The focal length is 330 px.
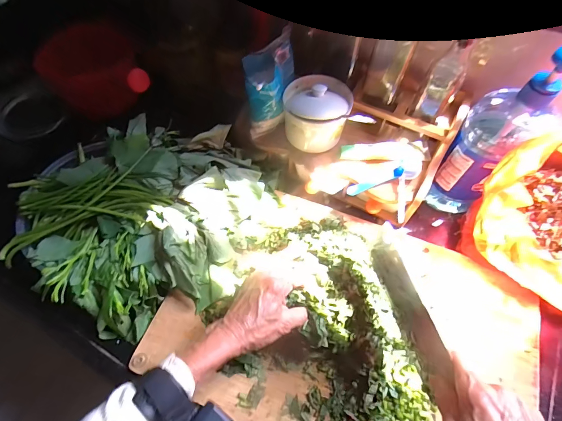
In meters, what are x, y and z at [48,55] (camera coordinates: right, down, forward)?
(-0.427, -0.284, 0.587)

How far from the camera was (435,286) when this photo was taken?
19.05 inches

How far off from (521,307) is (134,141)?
1.983 feet

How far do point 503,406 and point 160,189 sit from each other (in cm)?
44.0

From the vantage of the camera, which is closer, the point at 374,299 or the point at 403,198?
the point at 374,299

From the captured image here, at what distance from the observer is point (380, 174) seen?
515 mm

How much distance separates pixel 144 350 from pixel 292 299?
0.718ft

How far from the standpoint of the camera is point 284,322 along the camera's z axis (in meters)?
0.355

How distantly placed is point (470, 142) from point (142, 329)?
1.704 feet

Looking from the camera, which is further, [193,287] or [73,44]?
[73,44]

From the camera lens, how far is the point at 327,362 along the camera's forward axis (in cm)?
42.1

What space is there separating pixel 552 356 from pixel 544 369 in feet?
0.075

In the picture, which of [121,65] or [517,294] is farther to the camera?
[121,65]

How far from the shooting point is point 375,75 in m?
0.514

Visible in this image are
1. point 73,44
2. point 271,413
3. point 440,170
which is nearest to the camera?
point 271,413

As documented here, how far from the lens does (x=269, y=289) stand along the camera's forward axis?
0.352 meters

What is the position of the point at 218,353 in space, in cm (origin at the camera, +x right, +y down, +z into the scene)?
(-6.3, 14.2, 32.2)

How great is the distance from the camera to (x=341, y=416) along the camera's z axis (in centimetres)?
39.7

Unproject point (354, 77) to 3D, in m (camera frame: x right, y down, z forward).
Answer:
(0.117, -0.214, 0.523)

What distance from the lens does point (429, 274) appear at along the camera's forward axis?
0.491m

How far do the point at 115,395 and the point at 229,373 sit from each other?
6.43 inches

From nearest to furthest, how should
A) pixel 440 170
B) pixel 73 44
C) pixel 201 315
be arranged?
1. pixel 201 315
2. pixel 440 170
3. pixel 73 44

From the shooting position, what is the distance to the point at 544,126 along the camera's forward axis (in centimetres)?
40.7
